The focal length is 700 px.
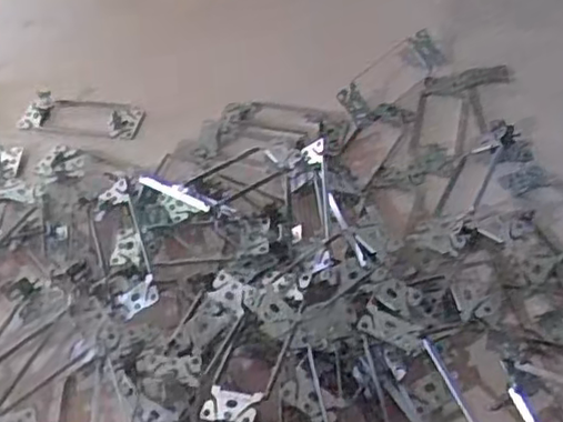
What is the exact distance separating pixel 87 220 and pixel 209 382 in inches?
6.95

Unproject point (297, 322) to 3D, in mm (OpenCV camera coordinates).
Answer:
(9, 67, 418)

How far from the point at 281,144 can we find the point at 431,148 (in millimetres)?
115

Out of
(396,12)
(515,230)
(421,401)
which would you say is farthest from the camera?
(396,12)

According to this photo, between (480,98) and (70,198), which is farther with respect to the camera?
(480,98)

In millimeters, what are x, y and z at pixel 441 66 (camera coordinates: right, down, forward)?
(135, -122, 588)

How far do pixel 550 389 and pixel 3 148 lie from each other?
45.3 centimetres

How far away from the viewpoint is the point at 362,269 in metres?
0.447

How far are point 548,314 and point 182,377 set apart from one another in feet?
0.769

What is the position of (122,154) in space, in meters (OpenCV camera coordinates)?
(-0.128, -0.045, 0.563)

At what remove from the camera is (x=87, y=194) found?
0.508m

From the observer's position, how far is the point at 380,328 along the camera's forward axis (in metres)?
0.396

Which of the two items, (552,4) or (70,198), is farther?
(552,4)

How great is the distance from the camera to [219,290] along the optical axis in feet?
1.450

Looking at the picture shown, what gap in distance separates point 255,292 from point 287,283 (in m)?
0.023

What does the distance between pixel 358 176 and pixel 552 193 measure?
0.463 feet

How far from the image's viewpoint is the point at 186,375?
0.413 metres

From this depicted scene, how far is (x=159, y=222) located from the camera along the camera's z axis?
0.507 m

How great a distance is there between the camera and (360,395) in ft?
1.342

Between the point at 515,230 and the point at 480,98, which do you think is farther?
the point at 480,98

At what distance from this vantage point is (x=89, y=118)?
600 millimetres

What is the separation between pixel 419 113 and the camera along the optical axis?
22.13 inches

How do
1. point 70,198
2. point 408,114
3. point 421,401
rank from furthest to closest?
1. point 408,114
2. point 70,198
3. point 421,401
